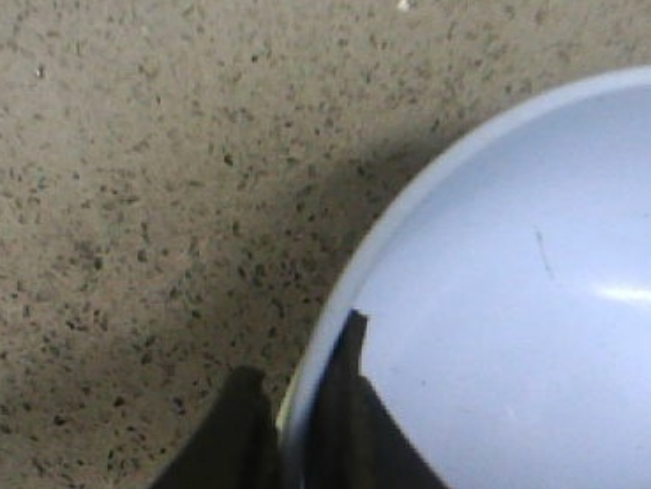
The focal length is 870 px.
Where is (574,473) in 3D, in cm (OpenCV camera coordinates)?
(4.7, 4.4, 16.8)

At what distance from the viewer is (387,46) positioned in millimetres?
230

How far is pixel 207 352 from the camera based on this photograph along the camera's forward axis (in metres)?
0.20

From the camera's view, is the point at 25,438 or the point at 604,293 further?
the point at 25,438

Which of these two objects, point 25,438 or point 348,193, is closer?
point 25,438

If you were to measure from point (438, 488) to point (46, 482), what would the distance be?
0.436 feet

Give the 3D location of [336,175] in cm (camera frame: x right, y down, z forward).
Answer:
(0.3, -1.7, 21.9)

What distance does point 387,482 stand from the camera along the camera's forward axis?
0.08 metres

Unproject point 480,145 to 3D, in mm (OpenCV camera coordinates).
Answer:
(25, -16, 143)

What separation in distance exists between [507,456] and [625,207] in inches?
2.01

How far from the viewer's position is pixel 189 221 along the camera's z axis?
0.21m

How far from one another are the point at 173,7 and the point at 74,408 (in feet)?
0.34

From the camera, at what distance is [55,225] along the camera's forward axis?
0.675ft

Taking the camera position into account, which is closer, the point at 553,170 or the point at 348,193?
the point at 553,170

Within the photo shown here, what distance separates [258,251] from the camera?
0.21m

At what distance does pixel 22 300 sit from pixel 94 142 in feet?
0.14

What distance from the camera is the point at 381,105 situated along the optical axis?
0.23 metres

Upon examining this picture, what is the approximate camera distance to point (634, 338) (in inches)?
6.70

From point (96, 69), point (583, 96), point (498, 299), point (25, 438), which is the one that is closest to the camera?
point (583, 96)

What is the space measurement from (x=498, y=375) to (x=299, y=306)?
0.06 metres

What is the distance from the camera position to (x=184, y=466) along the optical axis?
0.280ft

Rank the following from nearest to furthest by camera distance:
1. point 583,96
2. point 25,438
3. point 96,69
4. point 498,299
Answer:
point 583,96
point 498,299
point 25,438
point 96,69
